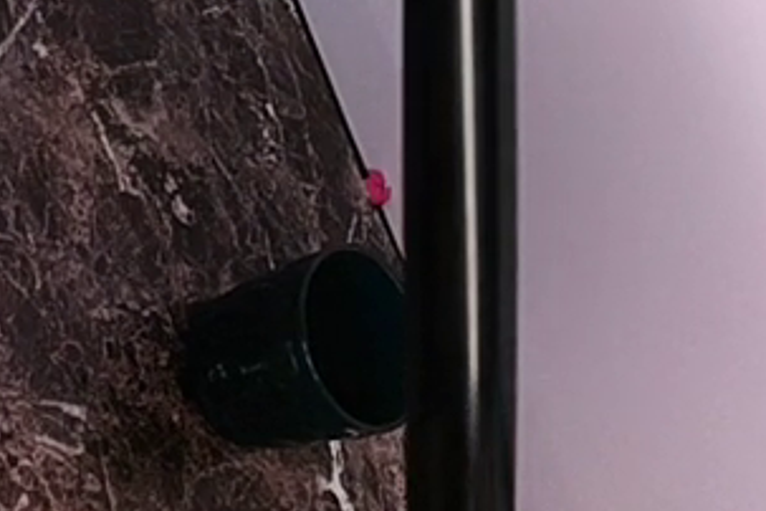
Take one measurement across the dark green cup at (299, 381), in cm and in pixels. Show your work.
True size ≈ 8.2 cm
Edges: (281, 267), (310, 445)
Apparent size = √((310 - 281)² + (445 - 267)²) = 180 px
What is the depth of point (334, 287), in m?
0.414
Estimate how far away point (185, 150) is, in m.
0.448
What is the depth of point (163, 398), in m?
0.376
